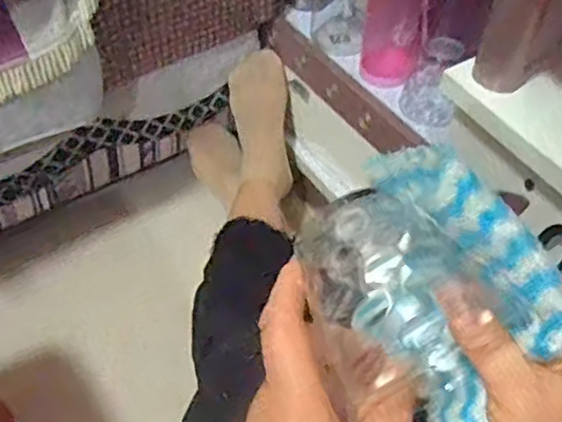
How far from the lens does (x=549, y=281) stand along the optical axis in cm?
25.7

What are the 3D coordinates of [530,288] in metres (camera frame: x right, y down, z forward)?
(0.099, 0.031, 0.263)

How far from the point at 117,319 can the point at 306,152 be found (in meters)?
0.38

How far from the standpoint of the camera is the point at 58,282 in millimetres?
997

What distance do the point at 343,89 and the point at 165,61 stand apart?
24.6cm

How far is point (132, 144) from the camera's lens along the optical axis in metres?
0.98

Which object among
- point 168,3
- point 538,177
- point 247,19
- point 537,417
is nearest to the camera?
point 537,417

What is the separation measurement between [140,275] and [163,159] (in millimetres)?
184

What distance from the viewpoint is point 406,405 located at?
0.27 m

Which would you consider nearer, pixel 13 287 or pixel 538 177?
pixel 538 177

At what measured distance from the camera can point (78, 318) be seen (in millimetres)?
1015

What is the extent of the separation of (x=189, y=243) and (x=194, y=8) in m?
0.37

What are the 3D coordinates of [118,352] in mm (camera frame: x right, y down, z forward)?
(-248, 217, 1041)

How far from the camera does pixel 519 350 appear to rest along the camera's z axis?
0.27m

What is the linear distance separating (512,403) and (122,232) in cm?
83.5

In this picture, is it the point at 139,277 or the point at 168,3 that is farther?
the point at 139,277

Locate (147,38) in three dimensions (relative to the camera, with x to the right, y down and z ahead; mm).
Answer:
(-170, -220, 865)

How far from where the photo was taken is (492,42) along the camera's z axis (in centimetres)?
62.7

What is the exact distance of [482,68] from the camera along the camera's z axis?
0.64 m

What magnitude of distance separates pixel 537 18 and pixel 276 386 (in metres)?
0.46

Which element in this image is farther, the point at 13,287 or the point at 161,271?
the point at 161,271

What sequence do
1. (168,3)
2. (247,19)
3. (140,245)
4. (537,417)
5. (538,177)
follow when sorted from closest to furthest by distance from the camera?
(537,417) < (538,177) < (168,3) < (247,19) < (140,245)

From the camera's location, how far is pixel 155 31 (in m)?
0.87
